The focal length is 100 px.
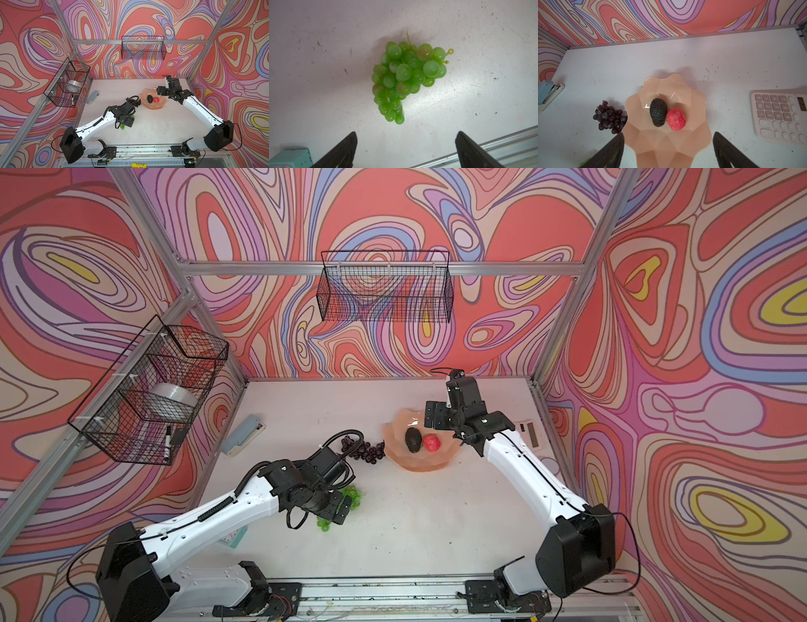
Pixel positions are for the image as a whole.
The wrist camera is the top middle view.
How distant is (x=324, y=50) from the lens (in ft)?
0.594

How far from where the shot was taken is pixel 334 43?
0.583 ft

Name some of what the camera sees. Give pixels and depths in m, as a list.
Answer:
- table [477,55]: 0.172 m

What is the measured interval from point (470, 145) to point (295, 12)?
297 mm

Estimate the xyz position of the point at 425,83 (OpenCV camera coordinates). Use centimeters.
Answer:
(2.9, -0.1, 12.6)

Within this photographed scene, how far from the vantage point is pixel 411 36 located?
0.169 meters

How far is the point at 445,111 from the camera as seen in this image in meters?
0.197

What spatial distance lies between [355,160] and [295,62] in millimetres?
224

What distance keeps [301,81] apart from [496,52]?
362mm

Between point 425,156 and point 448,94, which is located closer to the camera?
point 448,94

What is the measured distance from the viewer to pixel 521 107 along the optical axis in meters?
0.189

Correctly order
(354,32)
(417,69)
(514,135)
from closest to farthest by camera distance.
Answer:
(417,69)
(354,32)
(514,135)

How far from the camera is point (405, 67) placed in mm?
112

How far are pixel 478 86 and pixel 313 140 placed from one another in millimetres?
356

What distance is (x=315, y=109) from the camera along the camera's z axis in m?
0.207

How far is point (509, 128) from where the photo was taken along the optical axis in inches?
7.85

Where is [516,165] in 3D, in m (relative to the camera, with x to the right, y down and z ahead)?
(0.245, 0.166, 0.214)

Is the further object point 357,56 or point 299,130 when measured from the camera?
point 299,130
